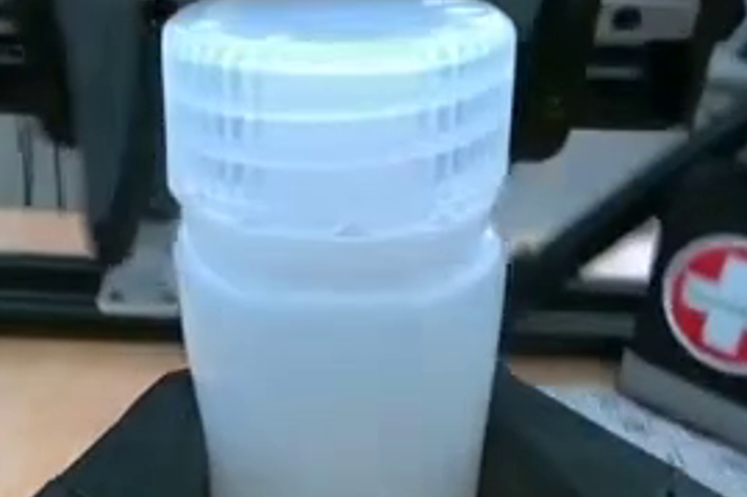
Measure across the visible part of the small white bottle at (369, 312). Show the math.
Real size: about 3.0 cm
Edge pixels: (181, 312), (501, 312)
Size in the image = 501 - 181 = 320 px
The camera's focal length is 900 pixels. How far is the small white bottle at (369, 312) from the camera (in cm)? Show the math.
Depth = focal length * real size / size in the image = 900 * 3.0 / 320 = 8.4 cm
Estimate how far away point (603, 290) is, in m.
0.553
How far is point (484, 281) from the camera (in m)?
0.081
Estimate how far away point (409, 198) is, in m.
0.074
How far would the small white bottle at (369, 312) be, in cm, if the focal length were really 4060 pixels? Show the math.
Depth = focal length * real size / size in the image = 4060 * 3.0 / 320 = 38.1 cm
